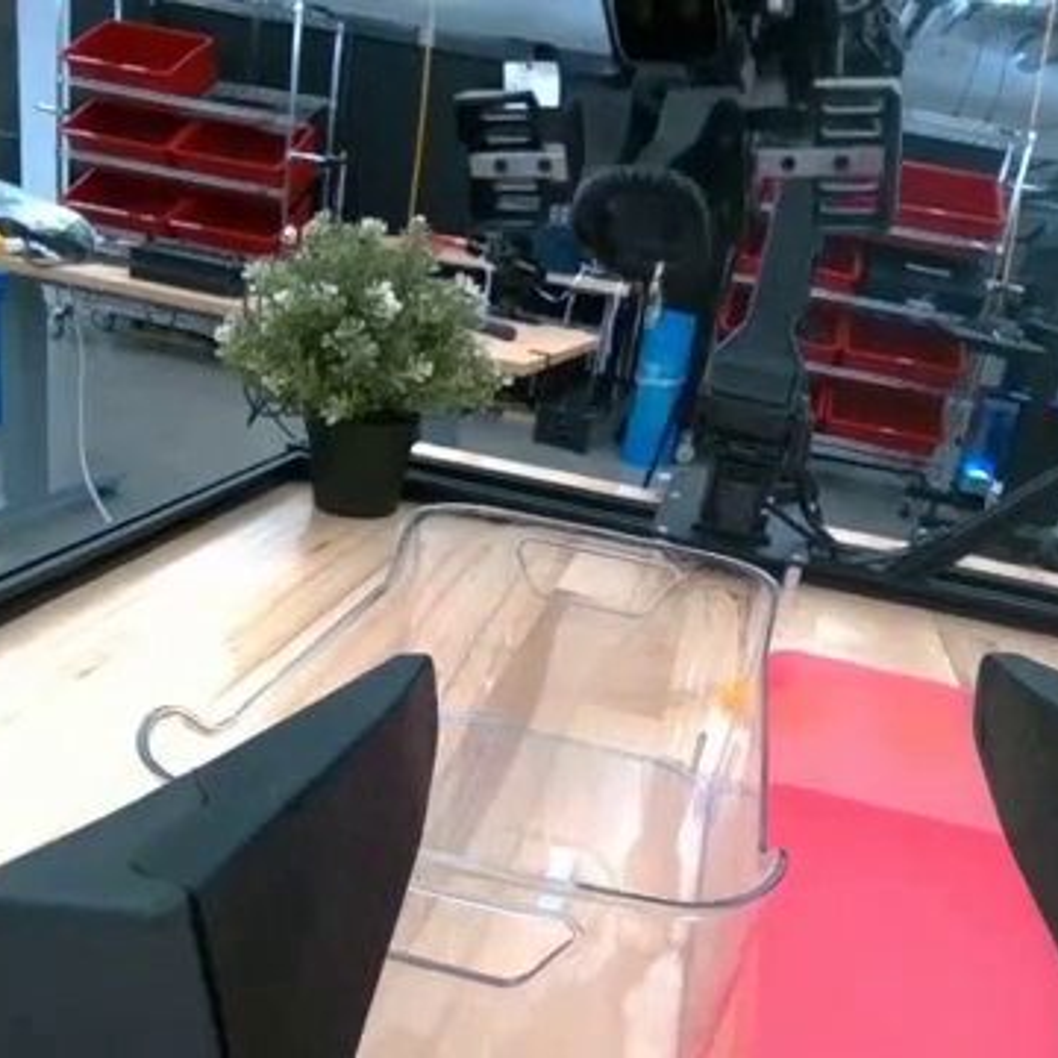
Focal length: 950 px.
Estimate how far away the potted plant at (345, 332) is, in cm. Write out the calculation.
Actual size ≈ 16.2 cm
Opposite edges: (285, 248), (419, 434)
Size in pixels = √((419 - 285)² + (434 - 248)²) = 229 px
Distance = focal length × actual size / size in pixels = 950 × 16.2 / 229 = 67.2 cm
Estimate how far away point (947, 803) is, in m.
0.473
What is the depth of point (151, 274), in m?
2.046
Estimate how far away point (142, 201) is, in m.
3.129
